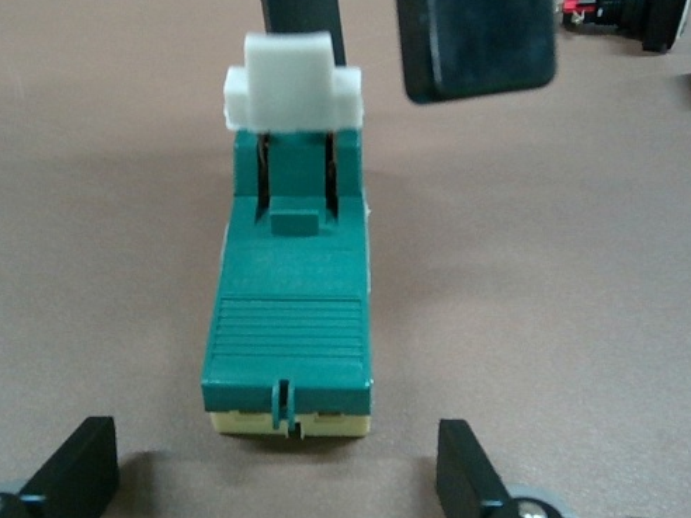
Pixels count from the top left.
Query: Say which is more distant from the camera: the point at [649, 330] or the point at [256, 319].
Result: Seen from the camera, of the point at [649, 330] and the point at [256, 319] the further one is the point at [649, 330].
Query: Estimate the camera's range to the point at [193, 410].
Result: The point at [193, 410] has a depth from the camera of 15.8 cm.
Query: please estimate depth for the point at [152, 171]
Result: From where the picture was taken, the point at [152, 171] is about 23.1 cm away.
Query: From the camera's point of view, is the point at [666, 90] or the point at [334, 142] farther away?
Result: Comparing the point at [334, 142] with the point at [666, 90], the object at greater depth is the point at [666, 90].
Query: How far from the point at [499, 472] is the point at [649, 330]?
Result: The point at [499, 472] lies at a distance from the point at [649, 330] of about 7.5 cm.
